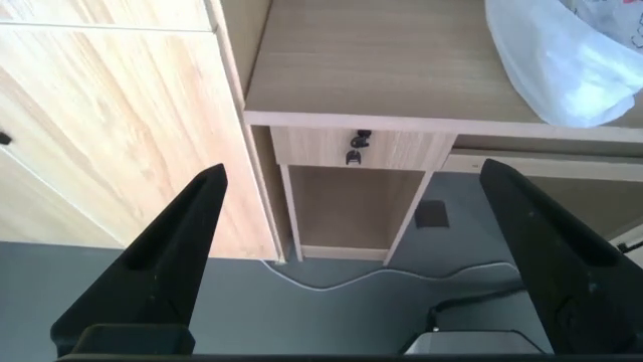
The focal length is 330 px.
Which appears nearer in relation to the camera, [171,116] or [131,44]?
[131,44]

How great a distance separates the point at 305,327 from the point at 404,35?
2.568 feet

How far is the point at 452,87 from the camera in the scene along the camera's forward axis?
0.485 meters

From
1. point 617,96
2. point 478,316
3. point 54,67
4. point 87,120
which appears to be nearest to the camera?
point 617,96

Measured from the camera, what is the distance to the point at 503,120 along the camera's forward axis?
451 millimetres

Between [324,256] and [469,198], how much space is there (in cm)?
56.6

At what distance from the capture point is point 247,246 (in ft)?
2.936

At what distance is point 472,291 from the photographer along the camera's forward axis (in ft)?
3.323

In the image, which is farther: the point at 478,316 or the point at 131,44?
the point at 478,316

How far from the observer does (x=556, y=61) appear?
1.295 ft

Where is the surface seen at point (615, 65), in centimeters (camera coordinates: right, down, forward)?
(32.1, -13.4, 36.1)

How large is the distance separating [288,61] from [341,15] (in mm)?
155

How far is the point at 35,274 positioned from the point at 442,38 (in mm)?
1324

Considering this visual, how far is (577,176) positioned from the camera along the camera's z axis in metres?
0.574

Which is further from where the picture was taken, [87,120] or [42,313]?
[42,313]

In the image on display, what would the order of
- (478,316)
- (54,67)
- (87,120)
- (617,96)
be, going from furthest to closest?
(478,316) > (87,120) > (54,67) > (617,96)

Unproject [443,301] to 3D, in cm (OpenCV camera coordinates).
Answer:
(36.9, 33.1, 99.6)

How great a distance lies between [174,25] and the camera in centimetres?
36.9

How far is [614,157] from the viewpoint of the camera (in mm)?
543

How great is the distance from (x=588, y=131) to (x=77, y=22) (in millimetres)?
640

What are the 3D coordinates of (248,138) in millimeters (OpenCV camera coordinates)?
(-109, -79, 527)

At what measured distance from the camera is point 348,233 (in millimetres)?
984

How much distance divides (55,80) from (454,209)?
1.111 m
